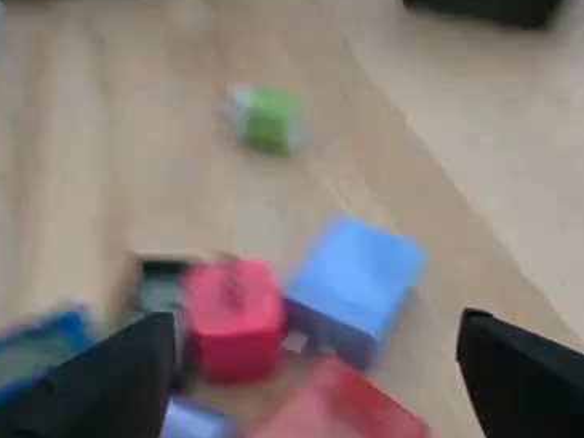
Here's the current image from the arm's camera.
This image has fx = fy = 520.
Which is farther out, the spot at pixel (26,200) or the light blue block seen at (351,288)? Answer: the spot at pixel (26,200)
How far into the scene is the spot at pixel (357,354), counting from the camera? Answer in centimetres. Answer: 20.6cm
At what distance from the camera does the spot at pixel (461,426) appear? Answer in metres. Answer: 0.192m
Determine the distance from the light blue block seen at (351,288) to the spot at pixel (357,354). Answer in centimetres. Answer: 2.6cm
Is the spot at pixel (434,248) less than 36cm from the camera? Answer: yes
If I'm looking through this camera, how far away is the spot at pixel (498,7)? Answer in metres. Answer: 0.422m
